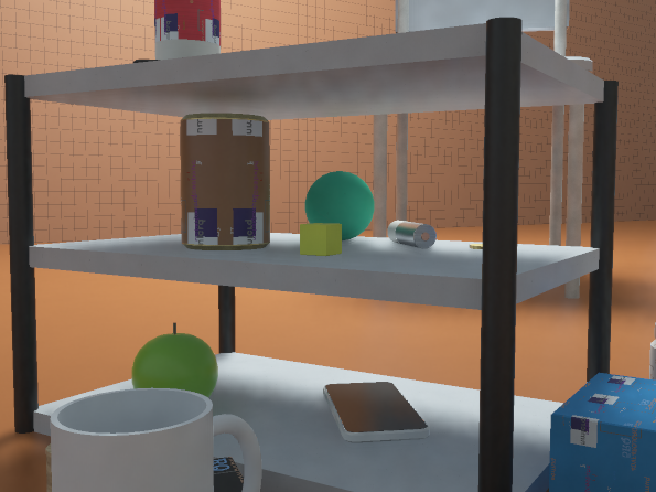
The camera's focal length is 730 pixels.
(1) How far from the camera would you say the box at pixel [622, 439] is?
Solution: 427 mm or so.
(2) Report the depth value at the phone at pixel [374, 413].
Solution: Roughly 604 mm from the viewpoint.
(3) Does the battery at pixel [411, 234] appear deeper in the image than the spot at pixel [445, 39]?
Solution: yes
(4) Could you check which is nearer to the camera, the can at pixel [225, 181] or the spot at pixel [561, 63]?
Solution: Should be the spot at pixel [561, 63].
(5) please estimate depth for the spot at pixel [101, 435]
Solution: Estimated at 320 mm.
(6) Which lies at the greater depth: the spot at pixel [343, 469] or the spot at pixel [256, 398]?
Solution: It's the spot at pixel [256, 398].
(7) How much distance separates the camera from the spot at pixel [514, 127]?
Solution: Looks like 391 mm.
